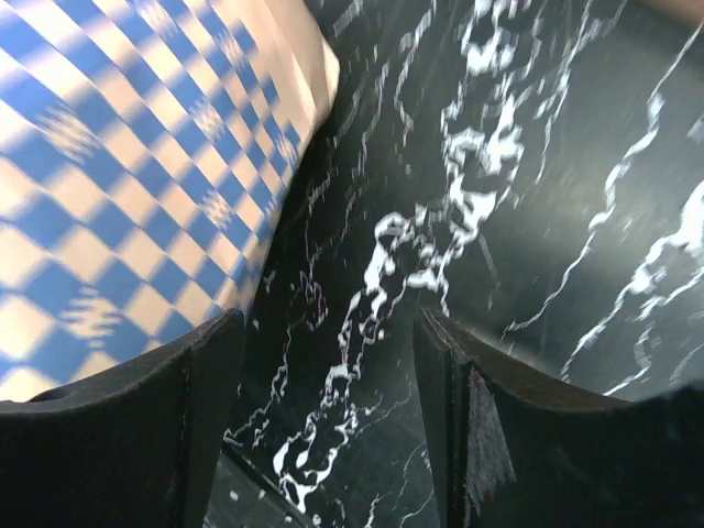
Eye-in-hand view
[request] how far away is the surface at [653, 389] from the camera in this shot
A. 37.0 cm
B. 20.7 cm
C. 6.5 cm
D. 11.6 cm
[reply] B
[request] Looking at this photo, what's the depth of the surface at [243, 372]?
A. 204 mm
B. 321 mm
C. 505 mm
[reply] B
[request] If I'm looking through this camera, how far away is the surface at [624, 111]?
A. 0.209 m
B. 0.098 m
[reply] A
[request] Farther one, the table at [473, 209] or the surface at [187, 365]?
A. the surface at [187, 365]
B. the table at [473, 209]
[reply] B
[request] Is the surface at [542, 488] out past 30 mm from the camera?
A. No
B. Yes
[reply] B
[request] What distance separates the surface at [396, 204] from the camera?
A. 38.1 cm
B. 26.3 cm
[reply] B
